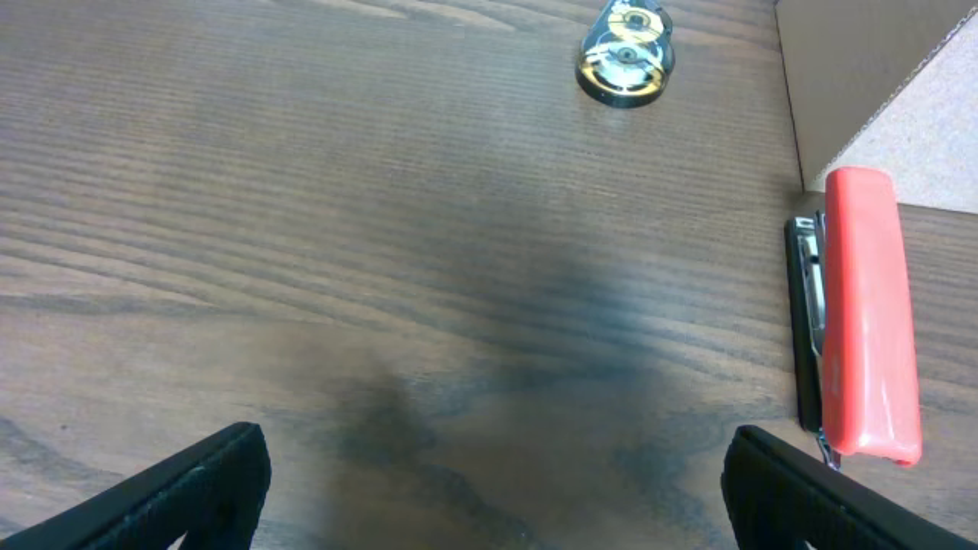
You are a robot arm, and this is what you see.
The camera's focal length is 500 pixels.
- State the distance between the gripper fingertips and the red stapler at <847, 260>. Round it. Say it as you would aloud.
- fourteen centimetres
